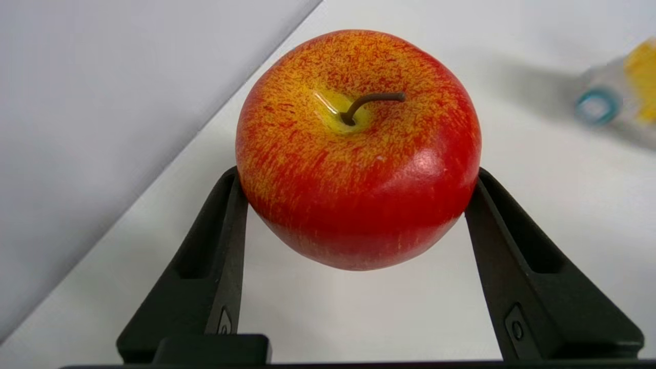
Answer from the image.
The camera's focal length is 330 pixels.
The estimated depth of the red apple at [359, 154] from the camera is 86mm.
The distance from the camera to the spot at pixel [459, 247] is 220mm.
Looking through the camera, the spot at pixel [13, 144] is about 280mm away.
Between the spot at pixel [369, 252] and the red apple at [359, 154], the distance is 27mm.
